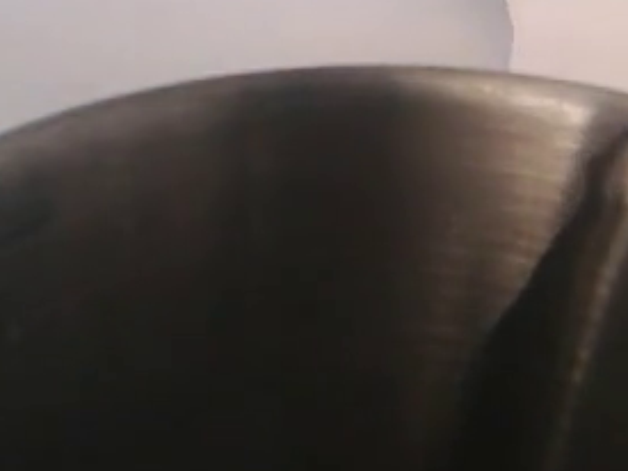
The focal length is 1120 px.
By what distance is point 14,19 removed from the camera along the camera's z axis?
2.022ft

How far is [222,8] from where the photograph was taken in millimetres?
659

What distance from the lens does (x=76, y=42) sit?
0.62 m

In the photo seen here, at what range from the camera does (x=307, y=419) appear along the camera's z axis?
0.15 metres

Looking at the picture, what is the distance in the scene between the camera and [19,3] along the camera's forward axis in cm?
62.3

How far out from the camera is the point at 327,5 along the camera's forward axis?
68.0cm
